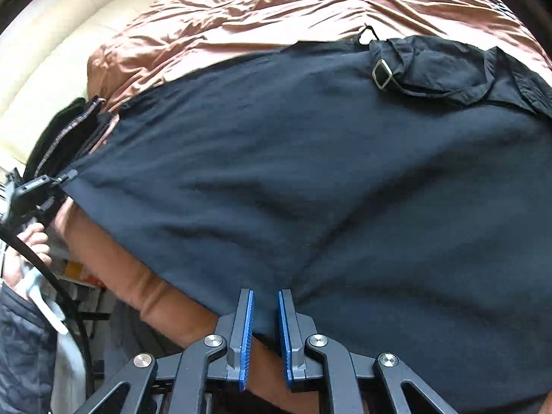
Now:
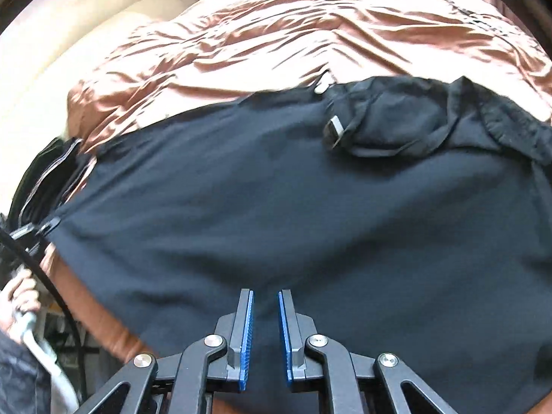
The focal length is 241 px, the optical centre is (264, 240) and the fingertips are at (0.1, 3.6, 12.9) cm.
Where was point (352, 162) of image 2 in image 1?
[397, 104]
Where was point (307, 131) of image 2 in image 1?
[354, 73]
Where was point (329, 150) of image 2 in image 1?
[379, 89]
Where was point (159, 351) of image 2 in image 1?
[184, 291]
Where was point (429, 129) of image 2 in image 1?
[470, 84]
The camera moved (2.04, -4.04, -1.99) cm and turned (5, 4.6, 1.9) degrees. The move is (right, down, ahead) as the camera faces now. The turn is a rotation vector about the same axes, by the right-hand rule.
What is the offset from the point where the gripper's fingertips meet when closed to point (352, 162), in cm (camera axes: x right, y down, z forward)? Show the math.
In image 1: (397, 104)
Lens distortion: too large to triangulate
Depth by eye: about 21.4 cm
Right of the camera: about 8.5 cm
Down from the camera: about -7.6 cm
From the fingertips = (right, down, depth) - fingertips = (8.5, -7.6, 21.4) - (0.1, 3.6, 12.9) = (8.4, -11.2, 8.5) cm
Between the fingers? no
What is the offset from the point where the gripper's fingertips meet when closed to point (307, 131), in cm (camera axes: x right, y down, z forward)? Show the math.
In image 1: (354, 73)
Lens distortion: too large to triangulate
Depth by eye: about 24.9 cm
Right of the camera: about 4.9 cm
Down from the camera: about -12.3 cm
From the fingertips = (right, down, depth) - fingertips = (4.9, -12.3, 24.9) - (0.1, 3.6, 12.9) = (4.8, -15.9, 12.0) cm
Between the fingers? no
